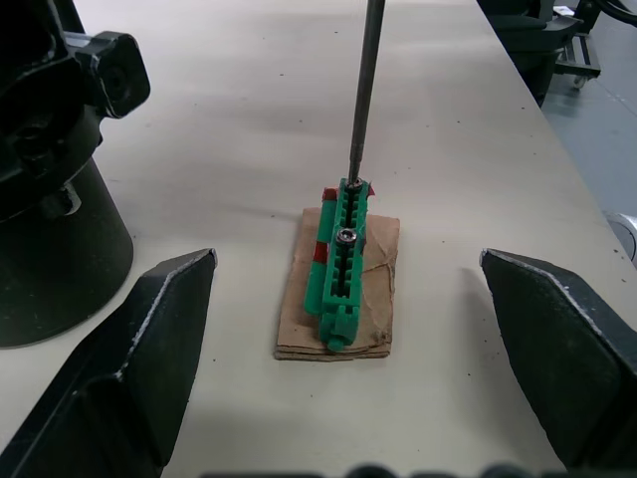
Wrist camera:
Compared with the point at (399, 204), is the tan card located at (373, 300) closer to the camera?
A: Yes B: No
A
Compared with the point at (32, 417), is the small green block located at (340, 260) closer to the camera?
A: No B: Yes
A
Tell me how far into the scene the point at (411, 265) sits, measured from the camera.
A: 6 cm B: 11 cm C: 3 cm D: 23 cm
B
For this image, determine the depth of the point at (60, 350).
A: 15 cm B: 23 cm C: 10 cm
C
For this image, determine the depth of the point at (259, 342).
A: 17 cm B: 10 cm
B
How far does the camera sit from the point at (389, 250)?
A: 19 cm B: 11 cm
B
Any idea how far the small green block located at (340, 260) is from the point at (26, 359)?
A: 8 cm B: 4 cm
A
